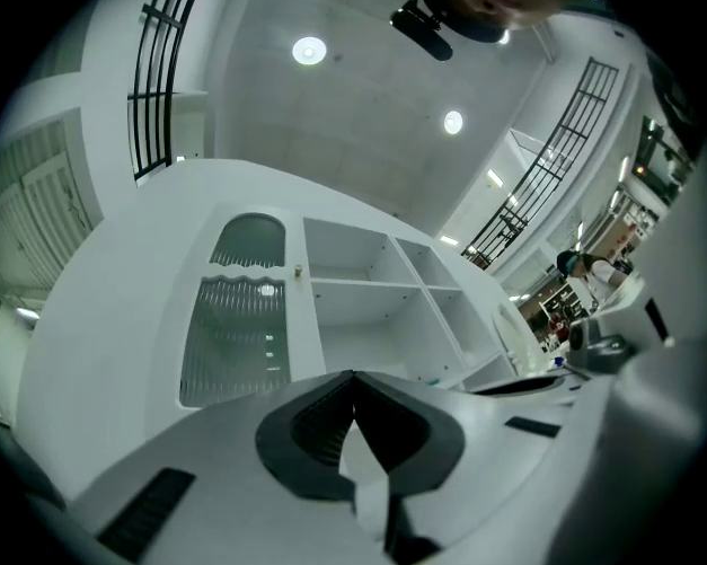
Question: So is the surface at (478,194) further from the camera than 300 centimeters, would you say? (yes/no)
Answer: Yes.

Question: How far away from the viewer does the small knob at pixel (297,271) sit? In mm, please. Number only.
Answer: 373

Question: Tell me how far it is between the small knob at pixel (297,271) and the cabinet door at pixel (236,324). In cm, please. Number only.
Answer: 16.9

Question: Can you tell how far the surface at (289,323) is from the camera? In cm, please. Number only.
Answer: 30.3

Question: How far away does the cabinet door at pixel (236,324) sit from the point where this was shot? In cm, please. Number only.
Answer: 26.7

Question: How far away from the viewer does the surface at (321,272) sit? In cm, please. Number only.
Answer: 78.0

